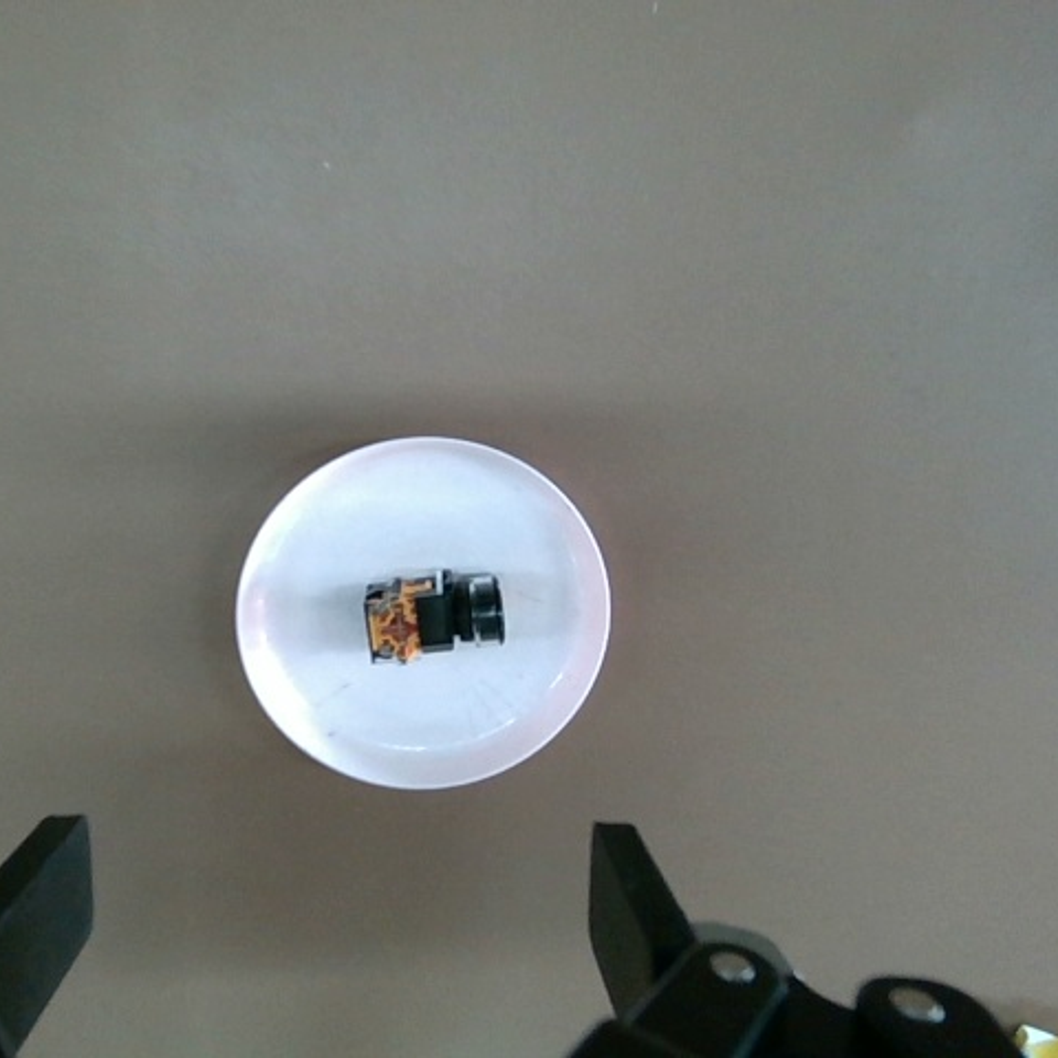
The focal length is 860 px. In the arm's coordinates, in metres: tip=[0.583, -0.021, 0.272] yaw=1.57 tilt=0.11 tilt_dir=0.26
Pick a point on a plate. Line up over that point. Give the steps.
Plate: pixel (342, 549)
Going straight down, the gripper lands at: (361, 532)
Offset right in the picture ≈ -0.009 m
Offset up in the picture ≈ -0.009 m
Picture right, in the arm's axes = (cos(yaw), sin(yaw)) = (cos(1.57), sin(1.57)) = (0.001, 1.000)
Picture up, in the arm's axes = (-sin(yaw), cos(yaw)) = (-1.000, 0.001)
Move = offset right · picture right + offset up · picture up = -0.009 · (0.001, 1.000) + (-0.009) · (-1.000, 0.001) = (0.009, -0.009) m
Goal = tip + move = (0.583, -0.021) + (0.009, -0.009) = (0.592, -0.030) m
Length of the move = √(0.009² + (-0.009)²) = 0.013 m
Already lined up (within 0.02 m)? 0.013 < 0.02, so yes
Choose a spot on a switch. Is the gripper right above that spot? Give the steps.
Switch: pixel (430, 613)
Going straight down, the gripper lands at: (361, 532)
Offset right in the picture ≈ 0.033 m
Offset up in the picture ≈ -0.035 m
Picture right, in the arm's axes = (cos(yaw), sin(yaw)) = (cos(1.57), sin(1.57)) = (0.001, 1.000)
Picture up, in the arm's axes = (-sin(yaw), cos(yaw)) = (-1.000, 0.001)
Move = offset right · picture right + offset up · picture up = 0.033 · (0.001, 1.000) + (-0.035) · (-1.000, 0.001) = (0.035, 0.033) m
Goal = tip + move = (0.583, -0.021) + (0.035, 0.033) = (0.618, 0.012) m
Length of the move = √(0.035² + 0.033²) = 0.048 m
Lined up (within 0.02 m)? 0.048 ≥ 0.02, so no
